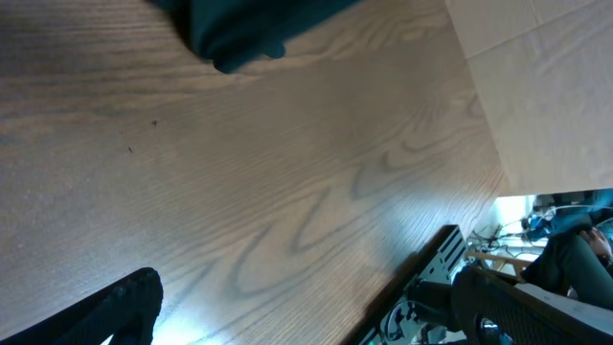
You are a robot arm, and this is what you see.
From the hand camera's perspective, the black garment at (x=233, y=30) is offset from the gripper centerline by 63 millimetres up.
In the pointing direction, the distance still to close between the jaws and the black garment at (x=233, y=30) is 321 millimetres.
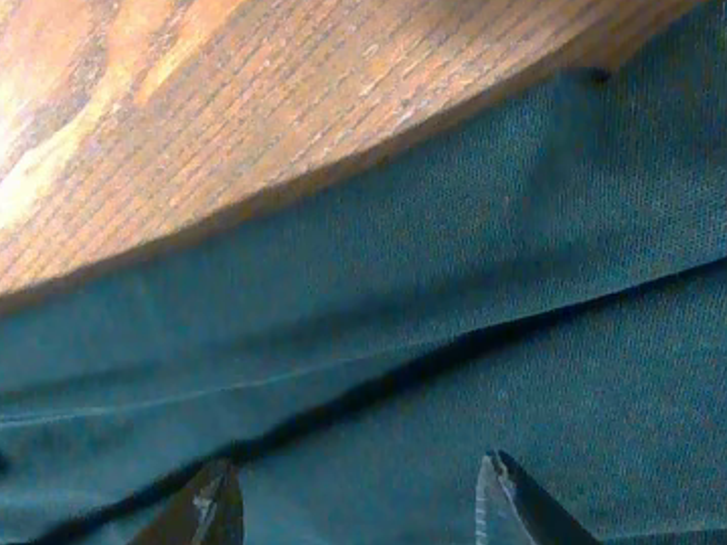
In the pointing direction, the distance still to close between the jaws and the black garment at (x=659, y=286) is 74 millimetres.
